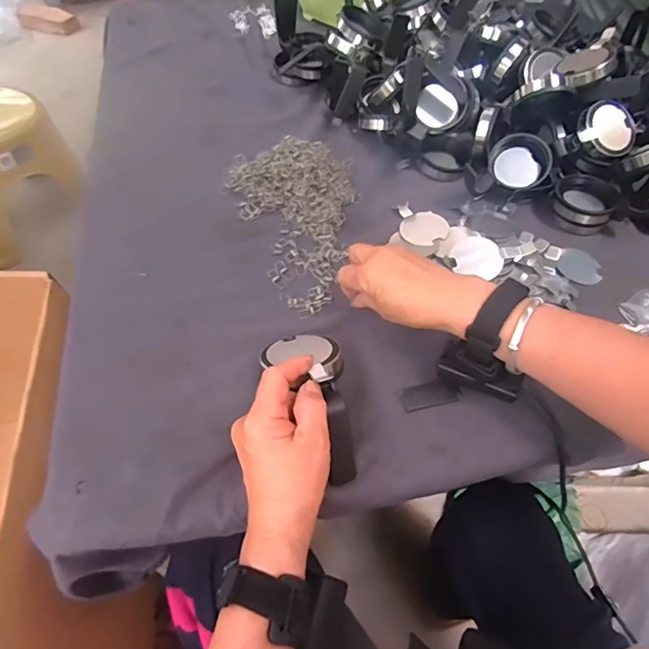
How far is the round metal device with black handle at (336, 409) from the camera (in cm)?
38.1
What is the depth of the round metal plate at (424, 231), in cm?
54.7
